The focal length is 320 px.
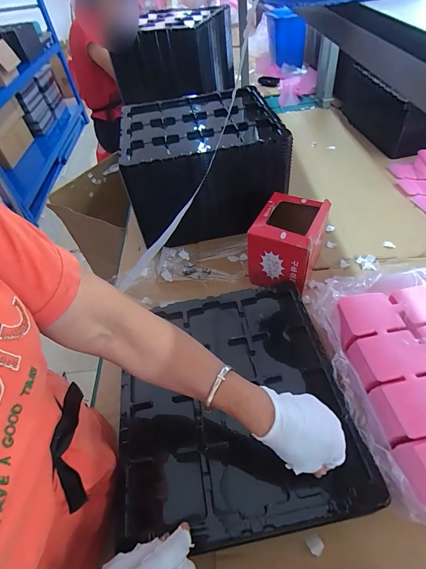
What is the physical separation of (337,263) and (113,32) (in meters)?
1.637

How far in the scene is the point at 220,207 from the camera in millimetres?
760

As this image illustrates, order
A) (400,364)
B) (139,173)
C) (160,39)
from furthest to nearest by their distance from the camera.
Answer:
1. (160,39)
2. (139,173)
3. (400,364)

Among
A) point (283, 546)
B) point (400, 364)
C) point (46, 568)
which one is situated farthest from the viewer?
point (400, 364)

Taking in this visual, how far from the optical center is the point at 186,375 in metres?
0.349

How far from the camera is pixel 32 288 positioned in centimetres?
27.3

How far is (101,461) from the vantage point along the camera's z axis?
1.267 feet

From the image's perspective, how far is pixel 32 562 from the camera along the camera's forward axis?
9.18 inches

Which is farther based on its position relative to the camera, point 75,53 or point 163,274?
point 75,53

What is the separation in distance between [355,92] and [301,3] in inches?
37.31

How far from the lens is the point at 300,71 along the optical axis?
1.513 metres

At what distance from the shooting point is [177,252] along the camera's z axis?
79.6cm

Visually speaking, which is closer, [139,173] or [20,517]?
[20,517]

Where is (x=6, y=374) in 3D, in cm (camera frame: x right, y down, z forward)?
(-14.9, 6.5, 23.3)

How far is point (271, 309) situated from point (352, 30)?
417mm

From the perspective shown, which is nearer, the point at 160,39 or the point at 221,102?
the point at 221,102

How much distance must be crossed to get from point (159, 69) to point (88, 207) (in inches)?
23.26

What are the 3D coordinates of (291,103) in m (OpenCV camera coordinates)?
(0.352, -0.802, 1.411)

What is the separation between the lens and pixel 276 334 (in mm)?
565

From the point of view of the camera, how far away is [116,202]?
4.542ft

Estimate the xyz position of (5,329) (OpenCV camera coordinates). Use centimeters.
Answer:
(-15.2, 3.3, 23.7)

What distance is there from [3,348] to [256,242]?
1.567ft

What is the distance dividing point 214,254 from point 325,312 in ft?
1.070
